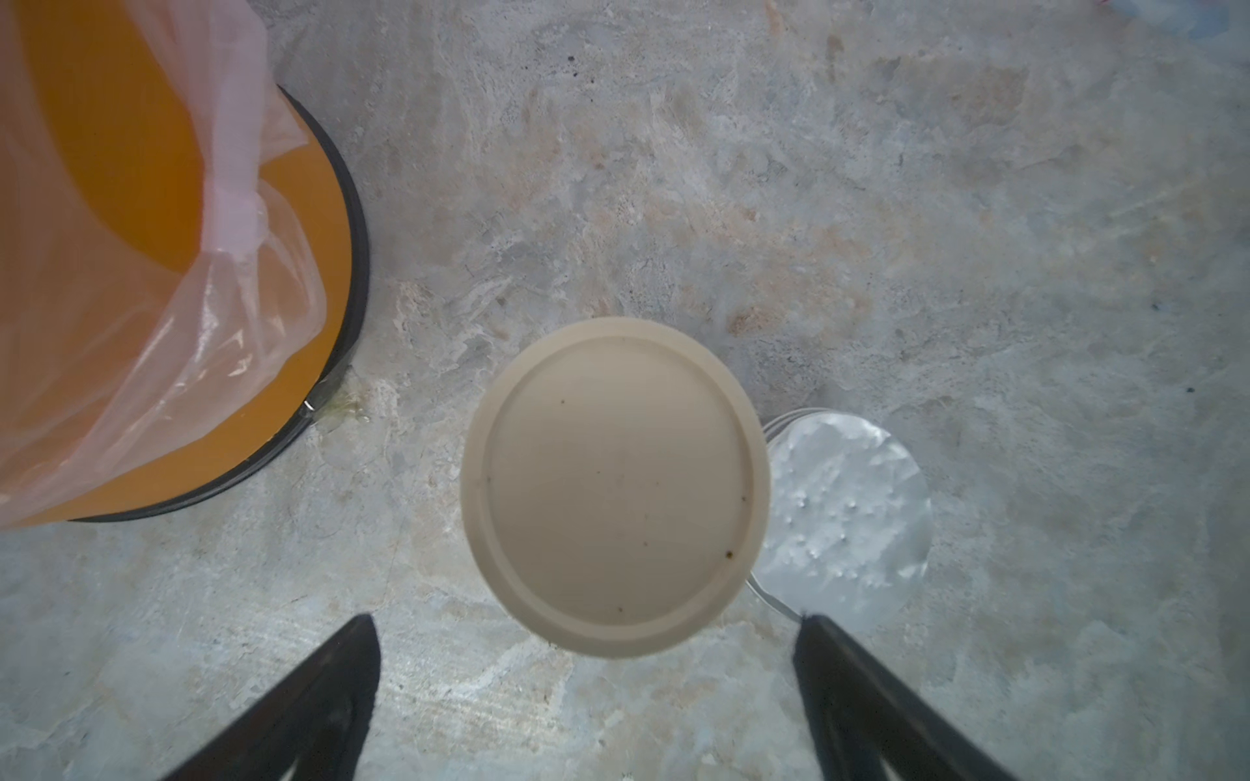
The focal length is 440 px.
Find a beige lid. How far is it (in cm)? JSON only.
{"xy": [616, 488], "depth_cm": 11.2}
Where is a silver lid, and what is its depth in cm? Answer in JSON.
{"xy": [846, 513], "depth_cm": 17.9}
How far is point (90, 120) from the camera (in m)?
0.097
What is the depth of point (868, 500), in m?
0.180
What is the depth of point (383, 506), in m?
0.226
